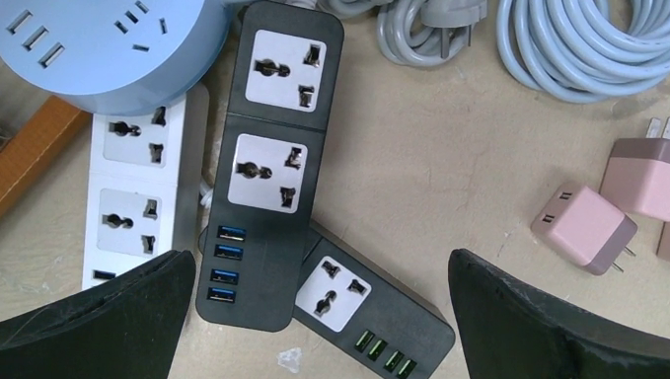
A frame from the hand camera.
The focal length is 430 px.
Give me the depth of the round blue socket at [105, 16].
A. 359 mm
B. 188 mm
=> B
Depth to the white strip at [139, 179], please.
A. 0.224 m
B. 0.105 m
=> A
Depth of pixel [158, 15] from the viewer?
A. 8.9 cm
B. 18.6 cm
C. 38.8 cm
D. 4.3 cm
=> B
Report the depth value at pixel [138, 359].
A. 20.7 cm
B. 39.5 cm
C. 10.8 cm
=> C
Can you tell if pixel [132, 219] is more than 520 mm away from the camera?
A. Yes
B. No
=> B
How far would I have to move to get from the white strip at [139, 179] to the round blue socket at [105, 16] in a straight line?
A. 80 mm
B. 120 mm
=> A
